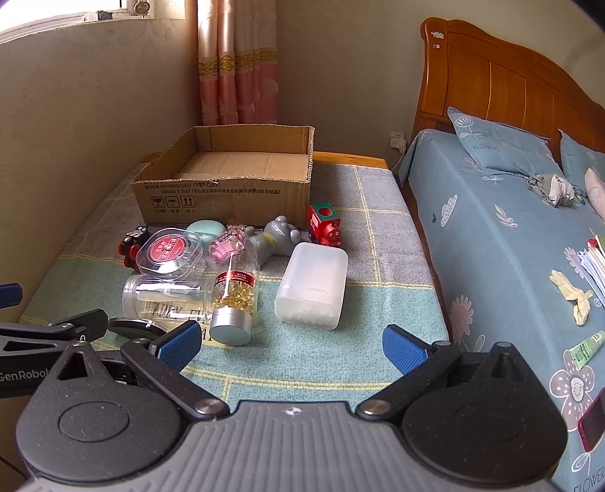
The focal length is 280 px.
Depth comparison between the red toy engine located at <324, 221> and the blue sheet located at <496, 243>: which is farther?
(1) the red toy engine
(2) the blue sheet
(2) the blue sheet
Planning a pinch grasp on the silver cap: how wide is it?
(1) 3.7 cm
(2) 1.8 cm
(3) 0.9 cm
(1) 3.7 cm
